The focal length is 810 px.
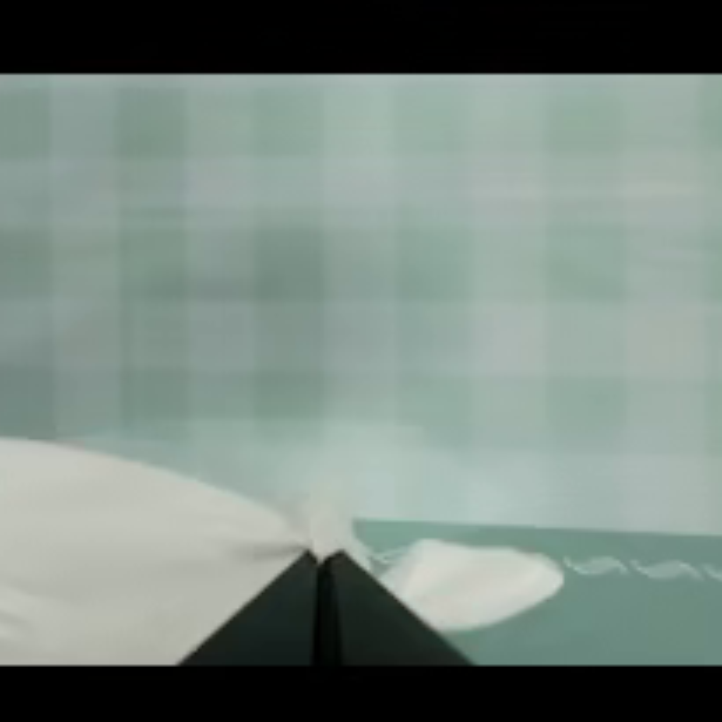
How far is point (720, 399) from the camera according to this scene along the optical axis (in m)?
0.463

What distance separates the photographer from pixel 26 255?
48.8 centimetres

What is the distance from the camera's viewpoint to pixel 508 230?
476 mm

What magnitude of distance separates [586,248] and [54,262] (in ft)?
1.033

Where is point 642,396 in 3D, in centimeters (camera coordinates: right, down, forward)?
(15.8, 2.0, 46.5)

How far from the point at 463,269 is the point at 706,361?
144mm

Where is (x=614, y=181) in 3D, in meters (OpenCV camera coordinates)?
(0.143, -0.101, 0.475)

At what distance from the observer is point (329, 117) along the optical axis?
0.490 meters

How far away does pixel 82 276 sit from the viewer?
1.595 ft

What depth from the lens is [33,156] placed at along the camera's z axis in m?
0.496

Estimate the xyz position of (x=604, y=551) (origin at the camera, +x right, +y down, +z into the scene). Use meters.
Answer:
(0.136, 0.107, 0.456)

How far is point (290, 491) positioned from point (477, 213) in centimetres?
19.5

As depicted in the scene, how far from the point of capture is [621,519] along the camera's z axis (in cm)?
45.8

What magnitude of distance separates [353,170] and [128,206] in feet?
0.451

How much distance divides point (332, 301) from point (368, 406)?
0.215 ft

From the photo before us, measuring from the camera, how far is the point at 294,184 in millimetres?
485

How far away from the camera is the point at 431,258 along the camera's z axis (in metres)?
0.477

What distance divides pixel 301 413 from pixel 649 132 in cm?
25.4
